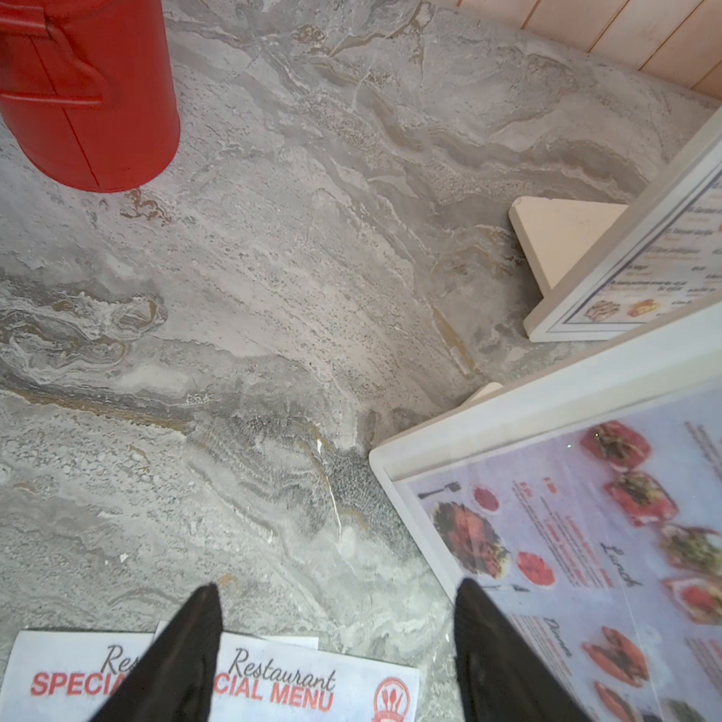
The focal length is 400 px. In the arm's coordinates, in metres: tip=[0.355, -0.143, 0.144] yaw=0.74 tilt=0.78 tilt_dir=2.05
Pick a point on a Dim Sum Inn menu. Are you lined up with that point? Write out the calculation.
Dim Sum Inn menu: pixel (693, 543)
Spot straight below the gripper: (275, 538)
Error right in the image ~ 0.111 m
Error up in the image ~ 0.009 m
Image right, in the arm's axes = (cos(yaw), sin(yaw)) = (cos(0.74), sin(0.74)) = (0.738, 0.674)
Image up, in the arm's axes = (-sin(yaw), cos(yaw)) = (-0.674, 0.738)
Move = error right * image right + error up * image up = 0.111 * (0.738, 0.674) + 0.009 * (-0.674, 0.738) = (0.076, 0.081) m
New position = tip + move = (0.355, -0.143) + (0.076, 0.081) = (0.431, -0.062) m
Length of the move = sqrt(0.076**2 + 0.081**2) = 0.111 m
Lined up (within 0.02 m)? 0.111 >= 0.02, so no
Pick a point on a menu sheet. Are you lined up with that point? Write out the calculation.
Menu sheet: pixel (709, 251)
Spot straight below the gripper: (275, 538)
Error right in the image ~ 0.226 m
Error up in the image ~ 0.143 m
Image right, in the arm's axes = (cos(yaw), sin(yaw)) = (cos(0.74), sin(0.74)) = (0.738, 0.674)
Image up, in the arm's axes = (-sin(yaw), cos(yaw)) = (-0.674, 0.738)
Move = error right * image right + error up * image up = 0.226 * (0.738, 0.674) + 0.143 * (-0.674, 0.738) = (0.070, 0.258) m
New position = tip + move = (0.355, -0.143) + (0.070, 0.258) = (0.425, 0.115) m
Length of the move = sqrt(0.070**2 + 0.258**2) = 0.267 m
Lined up (within 0.02 m)? 0.267 >= 0.02, so no
